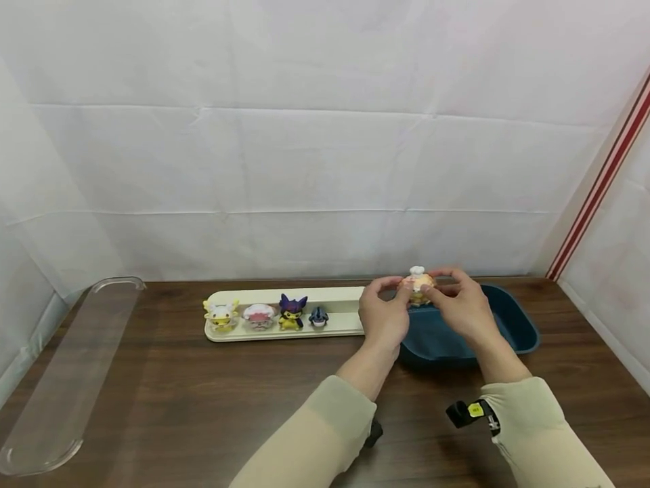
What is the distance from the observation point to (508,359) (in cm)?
39.3

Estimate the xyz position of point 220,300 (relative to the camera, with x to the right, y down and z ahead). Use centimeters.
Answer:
(-17.4, 10.6, 57.8)

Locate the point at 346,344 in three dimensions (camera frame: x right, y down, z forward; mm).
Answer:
(39, 201, 609)

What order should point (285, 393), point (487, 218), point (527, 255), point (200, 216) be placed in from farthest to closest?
point (527, 255) > point (487, 218) > point (200, 216) > point (285, 393)

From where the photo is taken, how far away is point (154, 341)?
1.950ft

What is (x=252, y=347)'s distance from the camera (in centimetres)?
59.7

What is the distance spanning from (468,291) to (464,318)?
5.1 centimetres

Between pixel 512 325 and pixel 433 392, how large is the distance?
0.220 metres

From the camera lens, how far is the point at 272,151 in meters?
0.549

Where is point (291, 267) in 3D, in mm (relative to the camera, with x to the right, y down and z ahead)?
(-69, 56, 712)

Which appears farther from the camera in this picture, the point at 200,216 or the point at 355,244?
the point at 355,244

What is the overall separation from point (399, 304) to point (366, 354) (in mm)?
97

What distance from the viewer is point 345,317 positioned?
0.613m

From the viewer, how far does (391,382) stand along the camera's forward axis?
1.812 ft

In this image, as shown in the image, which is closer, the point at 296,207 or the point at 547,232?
the point at 296,207

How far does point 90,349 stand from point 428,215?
2.081 ft

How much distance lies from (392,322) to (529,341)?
0.301 metres

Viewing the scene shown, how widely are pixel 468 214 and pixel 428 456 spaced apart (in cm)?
46.9

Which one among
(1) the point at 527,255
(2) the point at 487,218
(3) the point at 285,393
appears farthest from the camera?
(1) the point at 527,255

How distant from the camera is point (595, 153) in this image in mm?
611

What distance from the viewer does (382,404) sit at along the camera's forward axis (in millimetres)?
520

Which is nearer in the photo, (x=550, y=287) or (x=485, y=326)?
(x=485, y=326)

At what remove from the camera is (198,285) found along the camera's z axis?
69.3 centimetres
